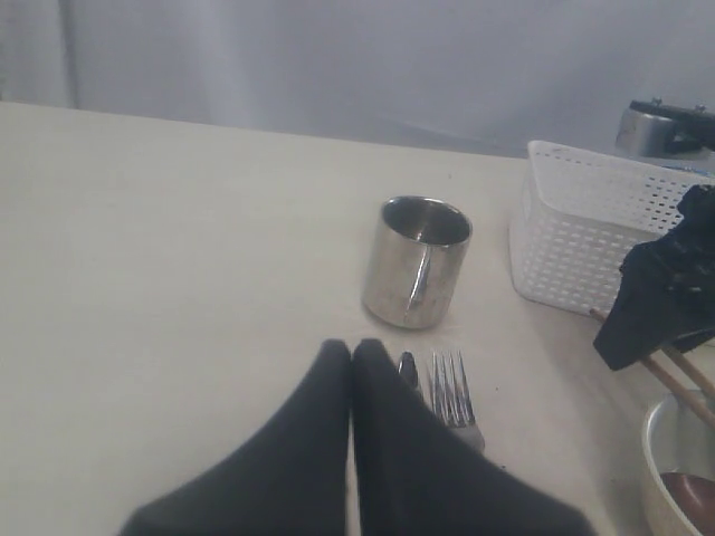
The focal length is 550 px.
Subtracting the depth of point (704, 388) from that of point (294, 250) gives fifteen centimetres.
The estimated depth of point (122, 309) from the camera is thirty-nine centimetres.
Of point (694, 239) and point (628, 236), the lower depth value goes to point (694, 239).
